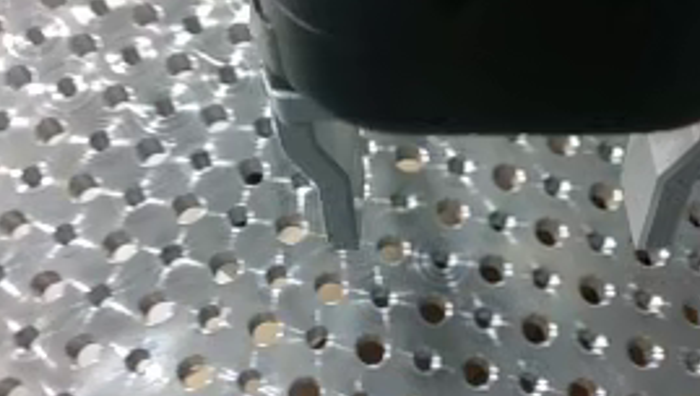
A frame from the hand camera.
Q1. What distance is the surface at column 35, row 243 from the camera at?
A1. About 8.7 in.

Q2. What is the depth value of the surface at column 204, row 230?
A2. About 8.7 in.

Q3. depth of the surface at column 40, row 201
A3. About 8.8 in.

Q4. Can you tell how far the surface at column 698, row 287 is from the camera?
A4. About 8.3 in.

Q5. Kindly provide the distance between the surface at column 204, row 230 and the surface at column 698, row 287.
A5. About 5.4 in.

